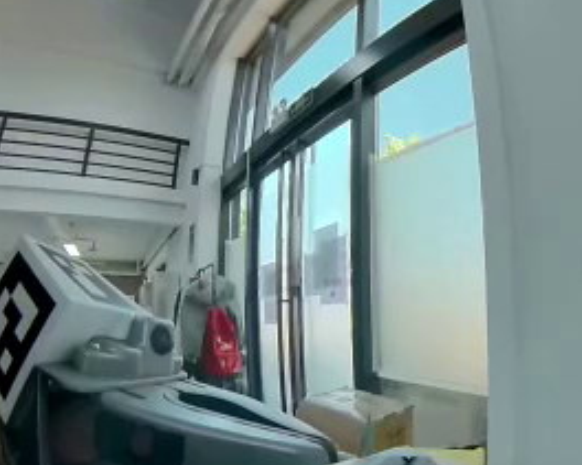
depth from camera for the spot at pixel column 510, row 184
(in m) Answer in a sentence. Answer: The spot at pixel column 510, row 184 lies at roughly 0.831 m from the camera.
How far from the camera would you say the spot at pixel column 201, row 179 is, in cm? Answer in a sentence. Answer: Relative to the camera, the spot at pixel column 201, row 179 sits at a depth of 425.2 cm.
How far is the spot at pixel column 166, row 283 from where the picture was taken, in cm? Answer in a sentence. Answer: From where the picture was taken, the spot at pixel column 166, row 283 is about 454.2 cm away.
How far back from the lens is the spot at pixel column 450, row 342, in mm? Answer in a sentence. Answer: In this image, the depth of the spot at pixel column 450, row 342 is roughly 1294 mm.
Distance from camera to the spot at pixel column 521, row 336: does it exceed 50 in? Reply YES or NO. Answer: NO
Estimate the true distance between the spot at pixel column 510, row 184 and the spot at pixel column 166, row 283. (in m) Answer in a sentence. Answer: Going straight from the spot at pixel column 510, row 184 to the spot at pixel column 166, row 283 covers 4.431 m.
